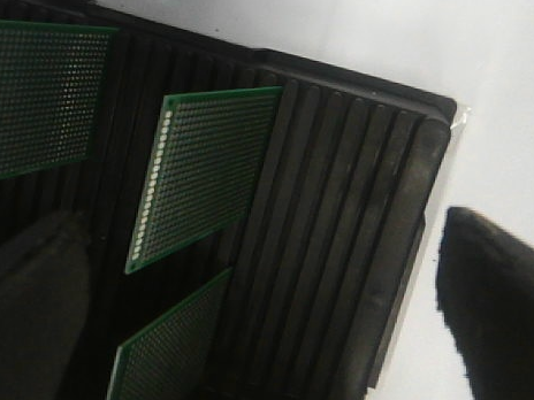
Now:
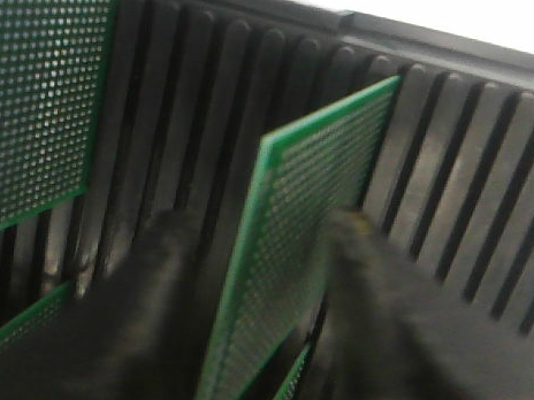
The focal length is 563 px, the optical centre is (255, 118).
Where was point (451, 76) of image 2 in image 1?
[312, 87]
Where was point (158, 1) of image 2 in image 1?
[138, 39]
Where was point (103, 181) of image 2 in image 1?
[99, 151]
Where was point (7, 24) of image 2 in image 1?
[47, 48]
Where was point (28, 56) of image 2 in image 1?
[57, 67]
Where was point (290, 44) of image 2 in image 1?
[216, 66]
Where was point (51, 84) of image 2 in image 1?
[70, 85]
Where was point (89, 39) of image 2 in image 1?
[94, 60]
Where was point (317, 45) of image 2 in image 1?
[231, 66]
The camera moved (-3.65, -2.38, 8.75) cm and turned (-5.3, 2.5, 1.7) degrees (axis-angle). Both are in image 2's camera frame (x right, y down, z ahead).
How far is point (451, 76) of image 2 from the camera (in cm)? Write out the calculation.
In image 1: (312, 87)
Lens distortion: small
Without the rotation = (312, 87) rotated by (5.3, -2.5, -1.7) degrees = (286, 33)
Parallax in x = 286 − 451 = -165 px
Pixels from centre = 286 − 255 = 31 px
Depth = (focal length × move right − pixels from centre × move ahead) ÷ parallax = (563 × (-3.65) − 31 × 8.75) ÷ (-165) = (-2054.95 − 271.25) ÷ (-165) = -2326.2 ÷ (-165) = 14.1 cm
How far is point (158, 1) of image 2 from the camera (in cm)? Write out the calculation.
In image 1: (138, 39)
Lens distortion: small
Without the rotation = (138, 39) rotated by (5.3, -2.5, -1.7) degrees = (107, -12)
Parallax in x = 107 − 158 = -51 px
Pixels from centre = 107 − 255 = -148 px
Depth = (focal length × move right − pixels from centre × move ahead) ÷ parallax = (563 × (-3.65) − (-148) × 8.75) ÷ (-51) = (-2054.95 − (-1295)) ÷ (-51) = -759.95 ÷ (-51) = 14.9 cm
